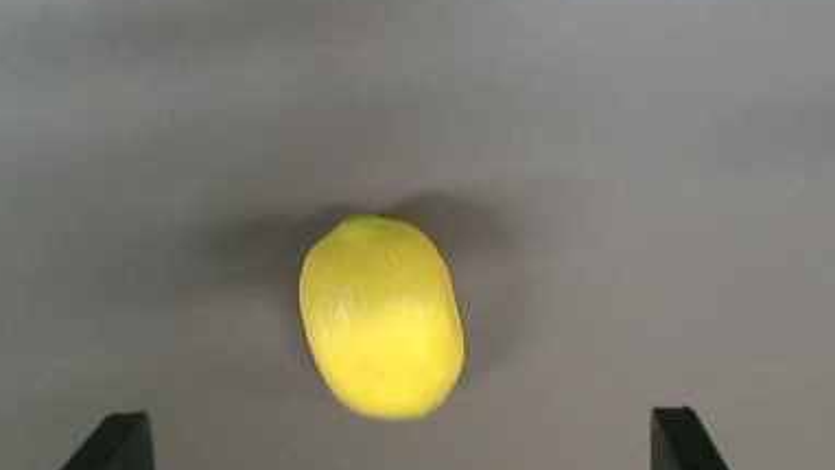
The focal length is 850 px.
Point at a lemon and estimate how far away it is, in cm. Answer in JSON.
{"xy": [381, 315], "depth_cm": 31.0}
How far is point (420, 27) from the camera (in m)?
0.339
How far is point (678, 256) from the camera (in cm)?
36.1
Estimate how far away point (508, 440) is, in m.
0.380
